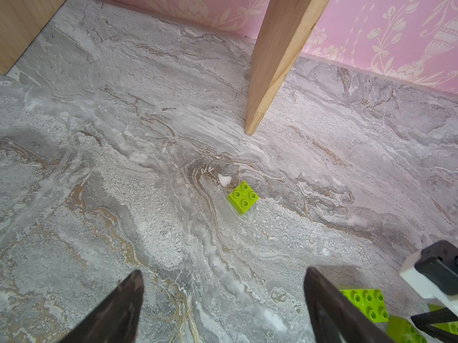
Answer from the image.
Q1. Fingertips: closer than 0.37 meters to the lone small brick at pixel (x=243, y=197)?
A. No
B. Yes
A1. B

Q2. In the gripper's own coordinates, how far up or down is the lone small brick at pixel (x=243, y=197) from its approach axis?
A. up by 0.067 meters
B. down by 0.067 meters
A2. B

